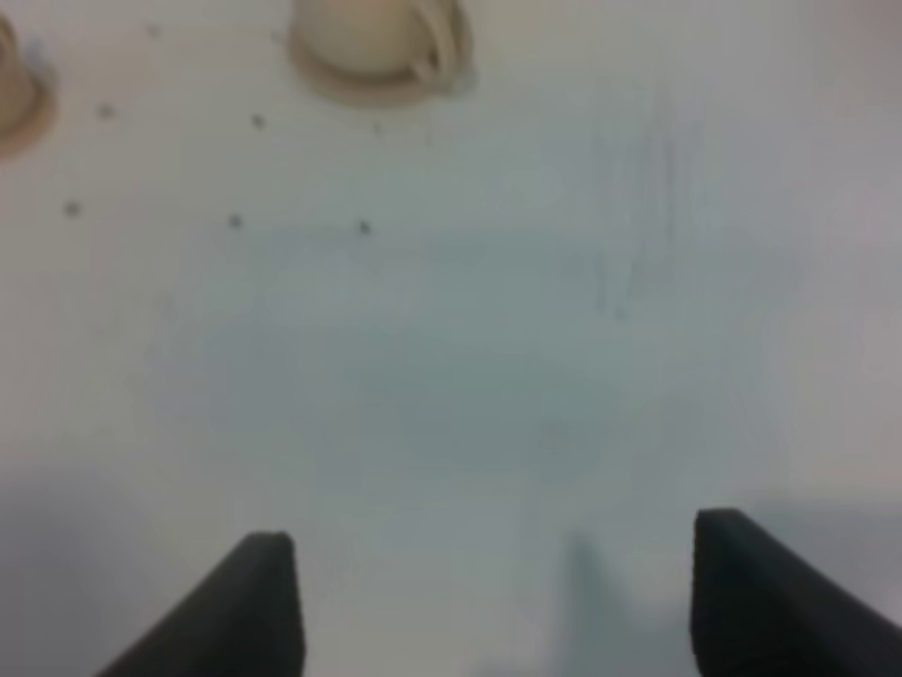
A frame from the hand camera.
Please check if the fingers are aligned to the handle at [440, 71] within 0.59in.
No.
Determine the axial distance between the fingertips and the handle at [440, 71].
0.403m.
